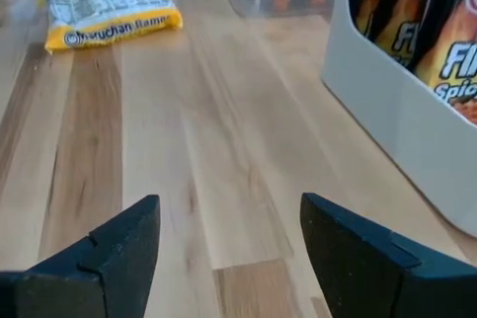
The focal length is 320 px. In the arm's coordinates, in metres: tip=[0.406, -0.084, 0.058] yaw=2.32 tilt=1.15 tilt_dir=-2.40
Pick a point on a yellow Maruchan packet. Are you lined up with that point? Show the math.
Yellow Maruchan packet: at (109, 7)
Where the gripper would land if lowered straight down: (222, 288)
Gap right in the image ≈ -0.105 m
Gap up in the image ≈ 0.266 m
Image right, in the arm's axes = (cos(yaw), sin(yaw)) = (cos(2.32), sin(2.32)) = (-0.681, 0.732)
Image up, in the arm's axes = (-sin(yaw), cos(yaw)) = (-0.732, -0.681)
Move = gap right * image right + gap up * image up = -0.105 * (-0.681, 0.732) + 0.266 * (-0.732, -0.681) = (-0.123, -0.258) m
Goal = tip + move = (0.406, -0.084) + (-0.123, -0.258) = (0.283, -0.342) m
Distance to move = sqrt((-0.123)^2 + (-0.258)^2) = 0.286 m
Lined up (within 0.02 m)? 0.286 >= 0.02, so no
